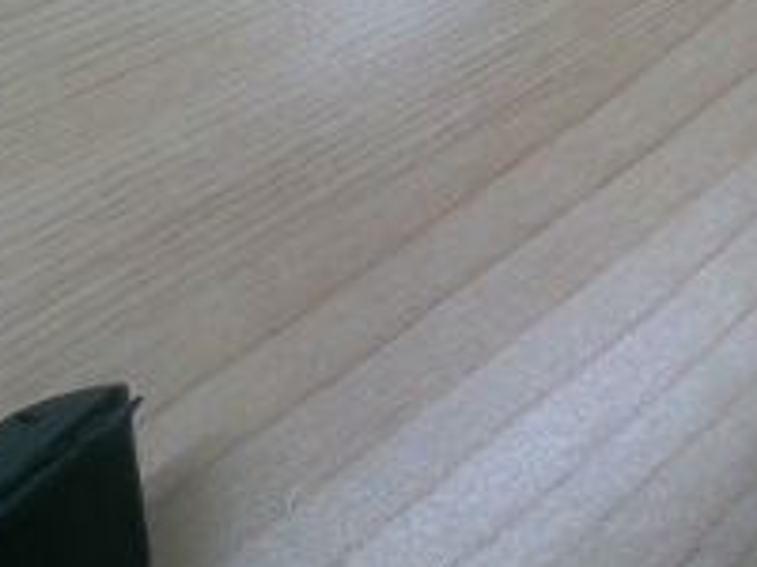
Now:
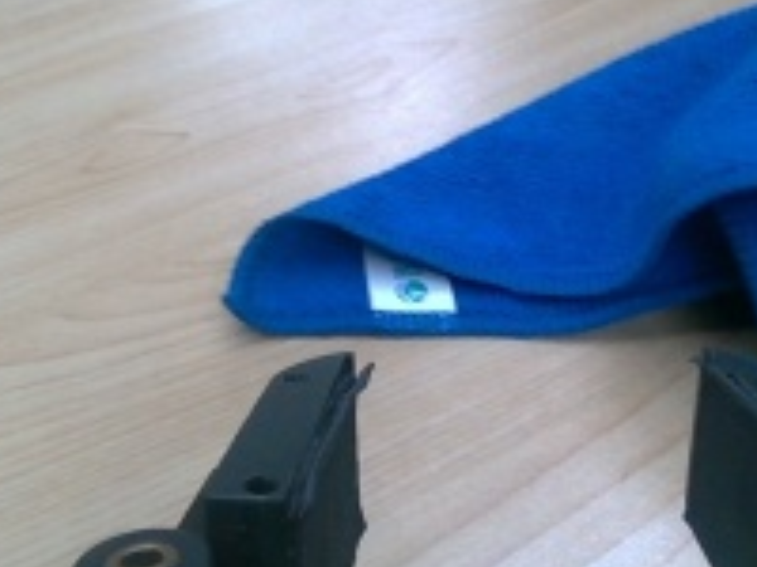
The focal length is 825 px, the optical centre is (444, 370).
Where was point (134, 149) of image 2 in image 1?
out of view
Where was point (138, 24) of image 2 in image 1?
out of view
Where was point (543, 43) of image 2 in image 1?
out of view
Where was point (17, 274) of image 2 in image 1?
out of view
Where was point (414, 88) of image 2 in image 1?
out of view
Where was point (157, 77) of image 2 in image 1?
out of view
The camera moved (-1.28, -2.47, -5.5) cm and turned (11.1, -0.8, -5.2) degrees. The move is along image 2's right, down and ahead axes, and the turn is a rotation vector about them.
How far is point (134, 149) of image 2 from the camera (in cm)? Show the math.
In image 1: out of view, so can't triangulate
Depth by eye ≈ 24.2 cm
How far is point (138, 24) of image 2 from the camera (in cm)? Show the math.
In image 1: out of view, so can't triangulate
Depth by eye ≈ 28.3 cm
